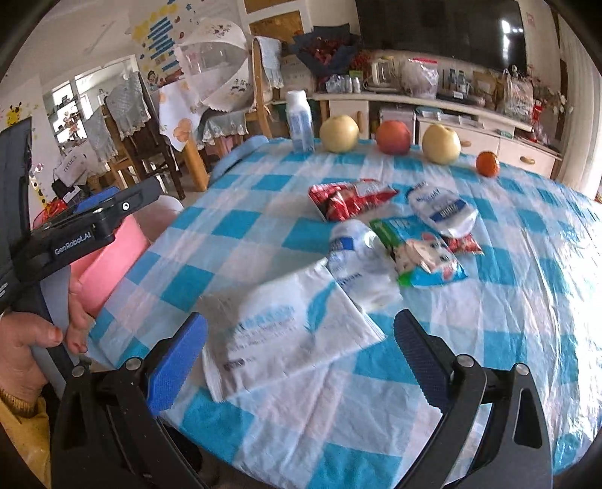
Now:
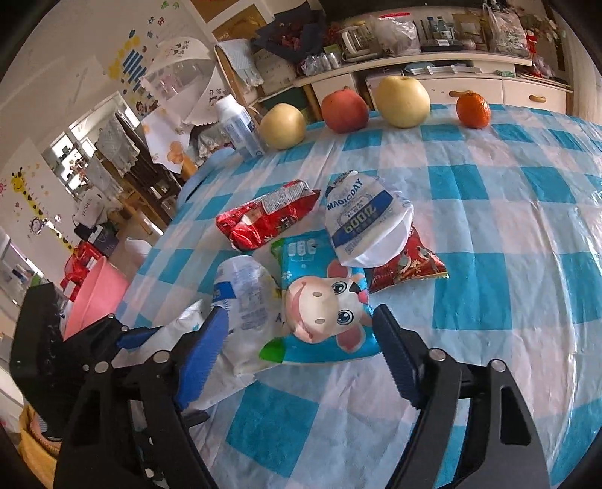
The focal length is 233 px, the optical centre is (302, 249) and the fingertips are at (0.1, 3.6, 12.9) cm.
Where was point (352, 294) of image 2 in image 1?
[443, 249]
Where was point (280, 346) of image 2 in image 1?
[408, 277]
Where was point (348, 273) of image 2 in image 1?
[436, 239]
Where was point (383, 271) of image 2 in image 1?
[454, 244]
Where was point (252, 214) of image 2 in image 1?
[346, 193]
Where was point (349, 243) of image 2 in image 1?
[445, 222]
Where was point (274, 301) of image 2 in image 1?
[389, 254]
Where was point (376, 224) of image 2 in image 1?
[458, 215]
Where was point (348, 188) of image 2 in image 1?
[428, 192]
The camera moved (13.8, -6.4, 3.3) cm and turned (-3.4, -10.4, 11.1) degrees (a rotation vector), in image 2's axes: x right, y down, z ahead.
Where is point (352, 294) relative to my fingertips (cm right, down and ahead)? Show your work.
In image 1: (443, 249)
Lens distortion: too large to triangulate
Depth by eye ≈ 12.9 cm
Right of the camera ≈ 2.9 cm
Down from the camera ≈ 2.6 cm
From the fingertips = (right, down, depth) - fingertips = (2.9, 2.6, 12.9) - (0.1, 3.6, 12.9) = (2.8, -1.0, 0.0) cm
Is that point where the fingertips would close? maybe
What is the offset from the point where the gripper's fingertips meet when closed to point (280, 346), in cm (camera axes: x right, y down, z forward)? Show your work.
In image 1: (408, 277)
Lens distortion: too large to triangulate
Depth by eye ≈ 12.5 cm
Right of the camera ≈ -1.3 cm
Down from the camera ≈ 5.6 cm
From the fingertips = (right, down, depth) - fingertips = (-1.3, 5.6, 12.5) - (0.1, 3.6, 12.9) = (-1.4, 2.0, -0.4) cm
Is that point where the fingertips would close? maybe
